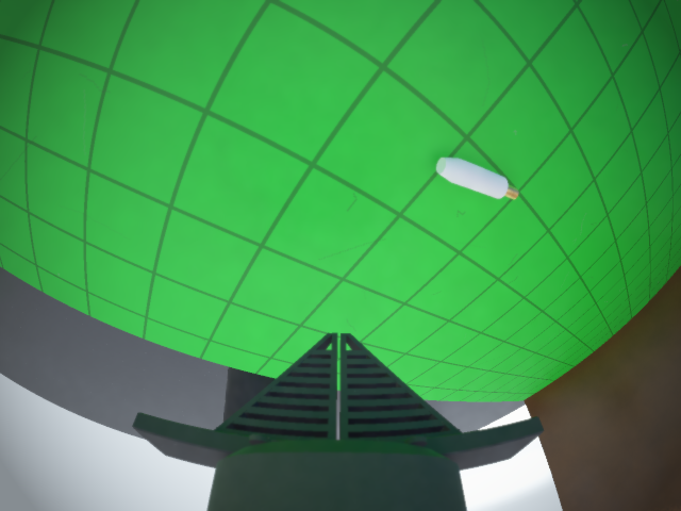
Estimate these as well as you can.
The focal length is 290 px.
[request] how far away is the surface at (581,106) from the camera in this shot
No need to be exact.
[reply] 9 centimeters.
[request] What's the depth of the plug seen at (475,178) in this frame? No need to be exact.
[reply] 10 centimeters.
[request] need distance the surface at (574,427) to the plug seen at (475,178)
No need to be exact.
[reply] 54 centimeters.
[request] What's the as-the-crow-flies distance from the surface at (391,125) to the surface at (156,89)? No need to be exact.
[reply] 8 centimeters.
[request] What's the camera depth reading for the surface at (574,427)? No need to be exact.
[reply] 33 centimeters.
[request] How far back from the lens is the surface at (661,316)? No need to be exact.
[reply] 26 centimeters.
